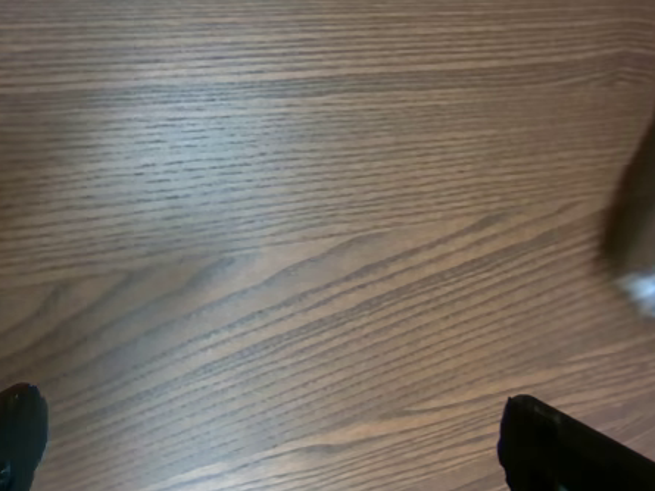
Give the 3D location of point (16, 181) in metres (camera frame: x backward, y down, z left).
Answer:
(-0.206, -0.030, 0.144)

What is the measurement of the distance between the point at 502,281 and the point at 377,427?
13.1 cm

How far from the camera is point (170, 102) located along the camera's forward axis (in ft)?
0.76

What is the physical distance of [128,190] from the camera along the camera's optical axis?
0.23 m

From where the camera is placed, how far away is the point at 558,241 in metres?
0.36

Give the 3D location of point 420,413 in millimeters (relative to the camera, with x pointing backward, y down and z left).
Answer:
(-329, 113, -61)

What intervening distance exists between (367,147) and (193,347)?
0.494ft

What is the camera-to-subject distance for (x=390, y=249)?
0.30 metres

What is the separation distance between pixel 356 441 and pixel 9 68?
0.929ft

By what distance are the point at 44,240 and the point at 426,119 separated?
224 mm

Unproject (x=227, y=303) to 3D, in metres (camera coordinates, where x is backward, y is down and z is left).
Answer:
(-0.259, 0.032, 0.055)

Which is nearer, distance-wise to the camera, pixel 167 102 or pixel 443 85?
pixel 167 102

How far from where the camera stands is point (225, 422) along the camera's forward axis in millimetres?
268

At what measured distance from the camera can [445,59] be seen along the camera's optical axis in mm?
299

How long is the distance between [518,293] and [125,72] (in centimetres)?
29.0

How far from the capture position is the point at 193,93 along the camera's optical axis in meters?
0.24

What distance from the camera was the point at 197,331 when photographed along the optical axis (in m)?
0.25

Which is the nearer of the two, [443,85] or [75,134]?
[75,134]

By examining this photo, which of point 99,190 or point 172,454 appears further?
point 172,454

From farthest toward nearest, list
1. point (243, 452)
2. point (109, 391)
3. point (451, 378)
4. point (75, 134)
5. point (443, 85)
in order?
point (451, 378), point (443, 85), point (243, 452), point (109, 391), point (75, 134)

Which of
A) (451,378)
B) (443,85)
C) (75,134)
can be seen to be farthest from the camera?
(451,378)

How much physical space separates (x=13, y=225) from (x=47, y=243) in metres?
0.02

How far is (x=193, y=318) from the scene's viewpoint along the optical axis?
252 mm
